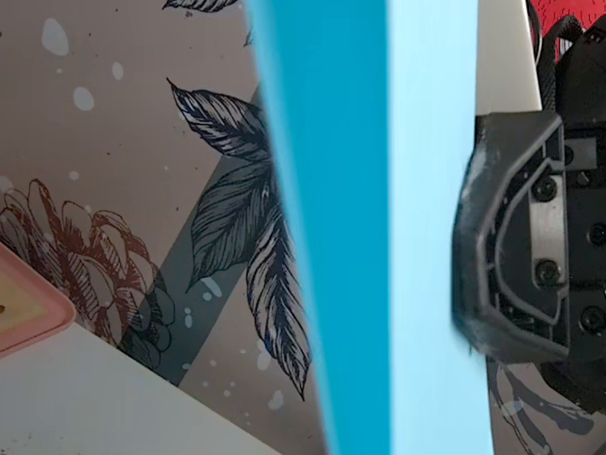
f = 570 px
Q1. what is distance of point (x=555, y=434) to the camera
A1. 67.7 cm

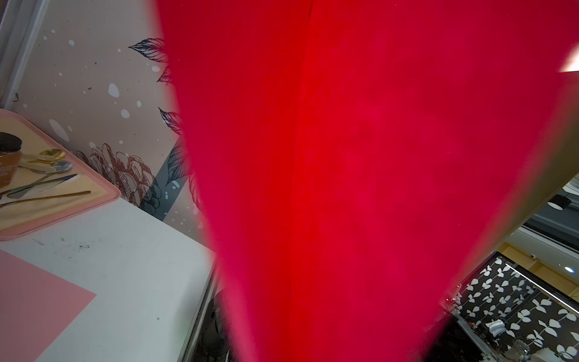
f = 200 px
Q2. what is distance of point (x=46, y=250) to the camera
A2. 39.7 cm

